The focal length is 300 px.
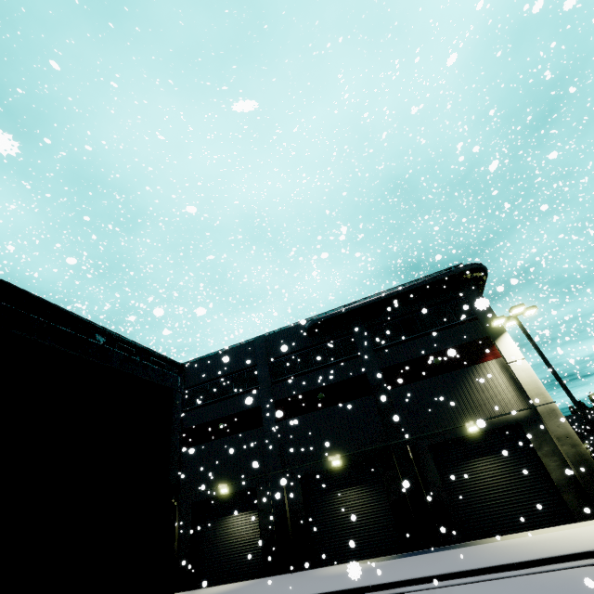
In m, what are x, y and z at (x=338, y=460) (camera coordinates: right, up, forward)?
(2.53, -10.02, 18.17)

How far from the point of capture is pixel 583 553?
9.53 metres

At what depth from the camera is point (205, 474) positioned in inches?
822

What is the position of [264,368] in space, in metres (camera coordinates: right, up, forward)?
(-2.49, -5.60, 23.11)

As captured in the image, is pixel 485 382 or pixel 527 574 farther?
pixel 485 382

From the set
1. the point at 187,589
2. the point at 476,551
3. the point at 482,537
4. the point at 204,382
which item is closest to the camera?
the point at 476,551

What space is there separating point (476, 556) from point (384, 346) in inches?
447

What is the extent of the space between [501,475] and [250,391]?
53.2 feet

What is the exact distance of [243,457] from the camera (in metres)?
20.5

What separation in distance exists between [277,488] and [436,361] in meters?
12.9

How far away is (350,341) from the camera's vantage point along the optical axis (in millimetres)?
22062

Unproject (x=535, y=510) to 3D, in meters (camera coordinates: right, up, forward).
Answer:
(11.65, -10.38, 14.48)

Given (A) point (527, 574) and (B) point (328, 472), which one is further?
(B) point (328, 472)

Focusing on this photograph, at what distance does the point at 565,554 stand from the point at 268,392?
16.5 metres

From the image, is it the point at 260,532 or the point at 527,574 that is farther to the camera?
the point at 260,532

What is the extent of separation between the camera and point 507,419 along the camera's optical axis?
16.3 m

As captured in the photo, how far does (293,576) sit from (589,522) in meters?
14.0

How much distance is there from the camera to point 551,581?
8.63 m

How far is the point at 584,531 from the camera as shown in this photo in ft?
38.9

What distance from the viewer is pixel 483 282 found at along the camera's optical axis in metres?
21.1

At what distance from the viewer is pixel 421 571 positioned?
37.1ft

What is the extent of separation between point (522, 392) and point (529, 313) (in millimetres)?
4707

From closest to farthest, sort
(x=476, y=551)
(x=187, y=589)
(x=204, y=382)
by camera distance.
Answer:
1. (x=476, y=551)
2. (x=187, y=589)
3. (x=204, y=382)
